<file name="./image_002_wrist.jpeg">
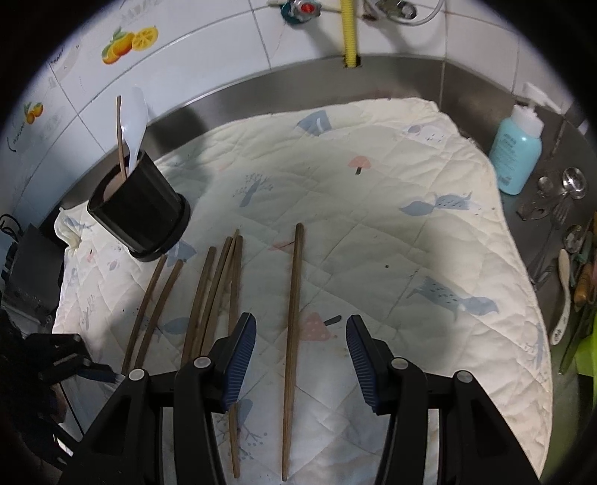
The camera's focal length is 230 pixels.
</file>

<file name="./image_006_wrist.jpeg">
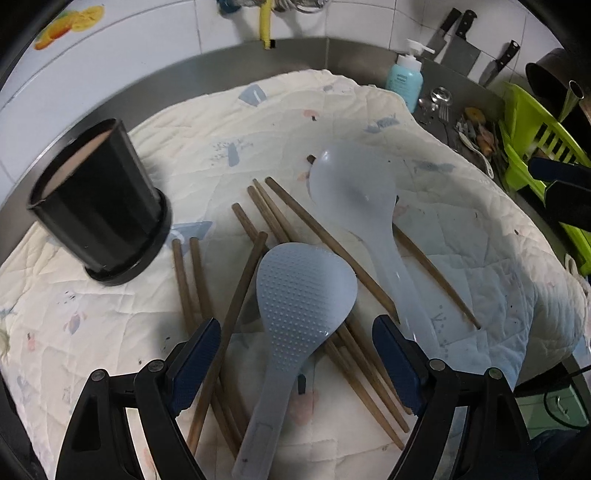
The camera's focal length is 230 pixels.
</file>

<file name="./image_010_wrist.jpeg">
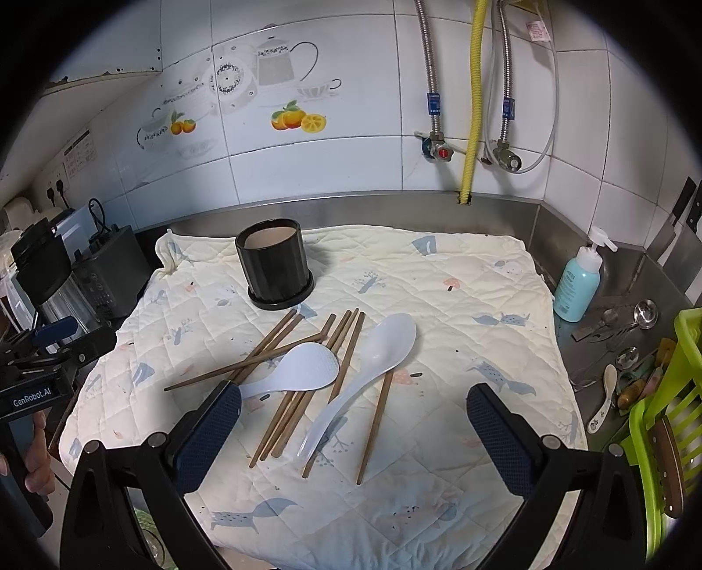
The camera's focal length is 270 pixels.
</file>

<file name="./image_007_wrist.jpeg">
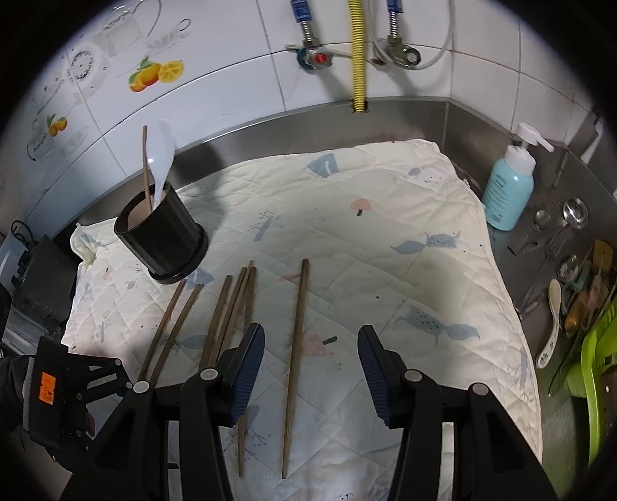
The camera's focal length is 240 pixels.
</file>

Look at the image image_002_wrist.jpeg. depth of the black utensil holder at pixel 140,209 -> The camera is 20.7 cm from the black utensil holder at pixel 140,209.
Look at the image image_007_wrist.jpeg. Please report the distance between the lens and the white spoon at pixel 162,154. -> Estimated at 24.1 cm.
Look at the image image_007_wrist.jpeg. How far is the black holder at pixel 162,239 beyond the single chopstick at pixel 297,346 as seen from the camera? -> The gap is 3.3 cm.
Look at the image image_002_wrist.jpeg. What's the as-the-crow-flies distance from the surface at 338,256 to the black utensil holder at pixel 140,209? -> They're about 22.0 cm apart.
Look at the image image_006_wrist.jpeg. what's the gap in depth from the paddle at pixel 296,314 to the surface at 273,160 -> About 9.6 cm.
